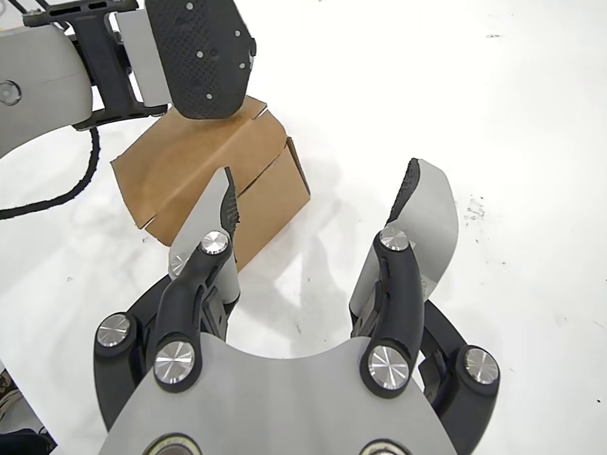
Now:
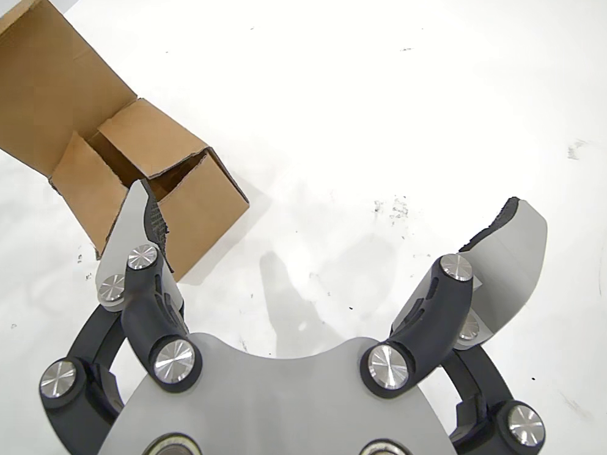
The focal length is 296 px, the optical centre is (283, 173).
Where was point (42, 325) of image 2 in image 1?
[103, 279]
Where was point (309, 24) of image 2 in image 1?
[382, 1]
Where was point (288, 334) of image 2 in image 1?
[347, 322]
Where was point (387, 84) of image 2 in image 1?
[466, 74]
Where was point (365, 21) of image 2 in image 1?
[445, 2]
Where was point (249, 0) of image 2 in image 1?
out of view
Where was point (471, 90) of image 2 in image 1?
[562, 90]
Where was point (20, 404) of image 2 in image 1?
[78, 352]
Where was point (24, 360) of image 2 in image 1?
[84, 310]
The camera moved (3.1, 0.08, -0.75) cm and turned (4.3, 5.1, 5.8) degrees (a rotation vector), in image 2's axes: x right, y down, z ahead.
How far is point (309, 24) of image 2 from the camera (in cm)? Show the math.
Same point in image 1: (382, 1)
Lens distortion: too large to triangulate
Depth by eye ≈ 32.6 cm
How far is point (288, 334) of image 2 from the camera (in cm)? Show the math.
Same point in image 1: (347, 322)
Lens distortion: small
Without the rotation = (347, 322) rotated by (-4.3, -5.1, -5.8) degrees = (338, 342)
Parallax in x = 338 − 288 = 50 px
Pixels from centre = 338 − 283 = 55 px
Depth = (focal length × move right − pixels from centre × move ahead) ÷ parallax = (296 × 3.1 − 55 × (-0.75)) ÷ 50 = (917.6 − (-41.25)) ÷ 50 = 958.85 ÷ 50 = 19.2 cm
